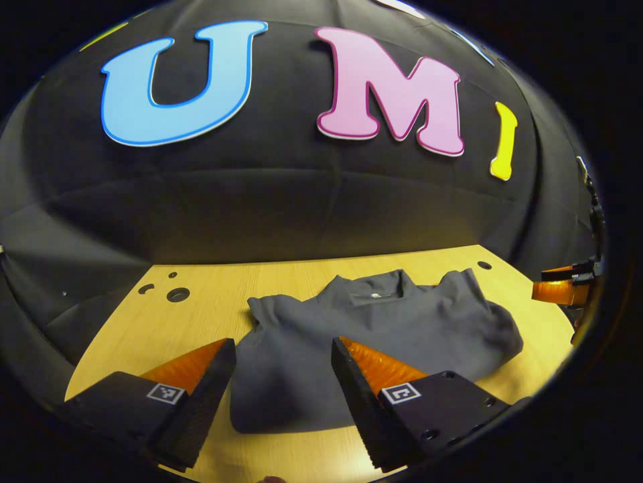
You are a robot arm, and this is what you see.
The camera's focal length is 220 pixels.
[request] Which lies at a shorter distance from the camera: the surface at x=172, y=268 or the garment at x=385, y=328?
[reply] garment at x=385, y=328
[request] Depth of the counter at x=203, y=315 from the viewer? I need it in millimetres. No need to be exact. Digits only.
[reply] 325
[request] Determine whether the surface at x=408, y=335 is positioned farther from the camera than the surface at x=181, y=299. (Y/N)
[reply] N
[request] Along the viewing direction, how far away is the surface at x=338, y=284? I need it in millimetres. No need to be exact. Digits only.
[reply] 428
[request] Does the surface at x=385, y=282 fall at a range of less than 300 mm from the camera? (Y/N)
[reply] N
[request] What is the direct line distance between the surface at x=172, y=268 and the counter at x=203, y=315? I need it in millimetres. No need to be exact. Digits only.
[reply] 225
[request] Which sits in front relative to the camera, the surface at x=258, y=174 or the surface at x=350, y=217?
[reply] surface at x=258, y=174
